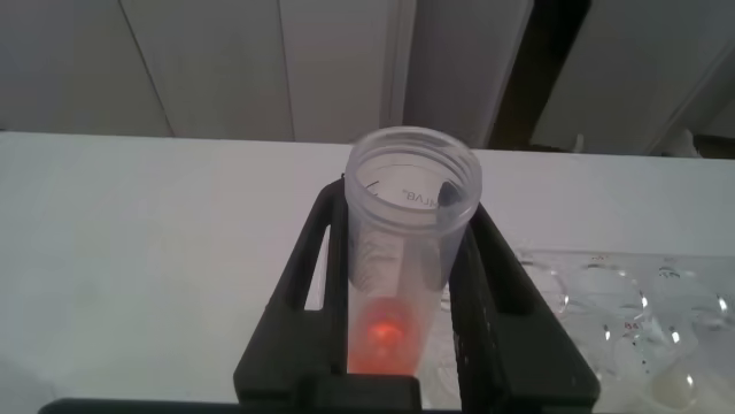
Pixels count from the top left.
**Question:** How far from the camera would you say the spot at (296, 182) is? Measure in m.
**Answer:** 0.301 m, roughly.

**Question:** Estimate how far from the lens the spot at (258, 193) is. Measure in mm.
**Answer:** 290 mm, roughly.

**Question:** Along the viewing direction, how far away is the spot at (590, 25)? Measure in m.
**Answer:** Estimated at 1.073 m.

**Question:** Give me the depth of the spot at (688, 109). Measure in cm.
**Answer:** Estimated at 120.4 cm.

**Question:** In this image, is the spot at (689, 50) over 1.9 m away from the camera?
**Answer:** no

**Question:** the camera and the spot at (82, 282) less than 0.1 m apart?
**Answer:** no

